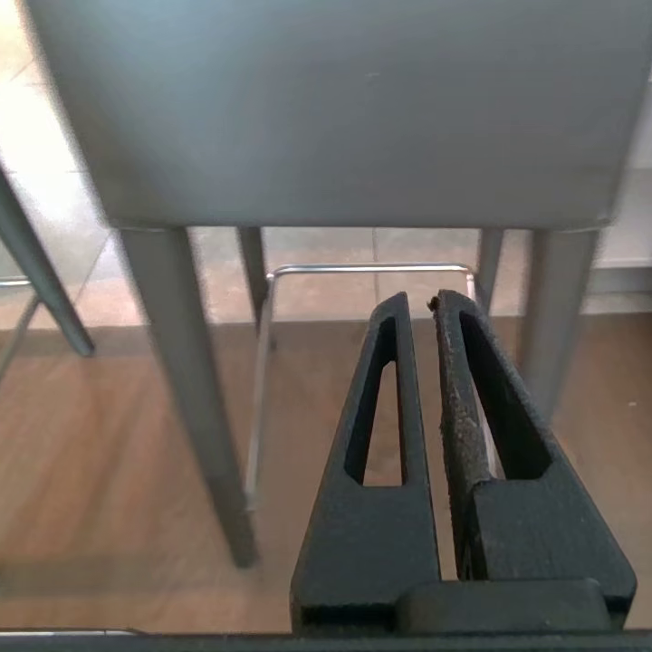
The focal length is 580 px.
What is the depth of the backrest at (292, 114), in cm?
35.5
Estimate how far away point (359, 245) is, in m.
1.253
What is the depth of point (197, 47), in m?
0.323
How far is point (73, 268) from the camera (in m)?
1.194
